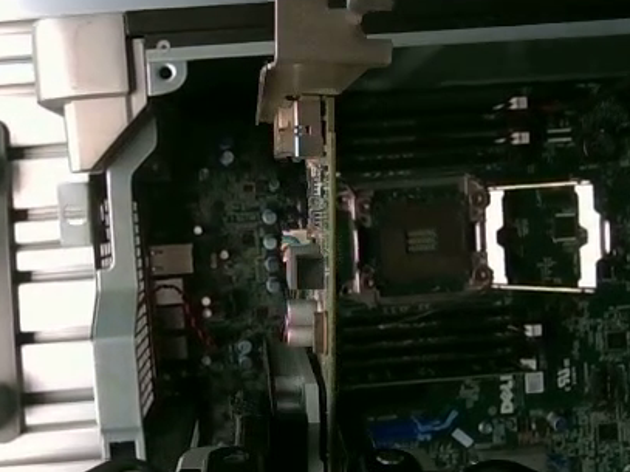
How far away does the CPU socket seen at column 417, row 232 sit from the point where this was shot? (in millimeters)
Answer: 374
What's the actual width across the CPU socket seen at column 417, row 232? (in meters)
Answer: 0.080
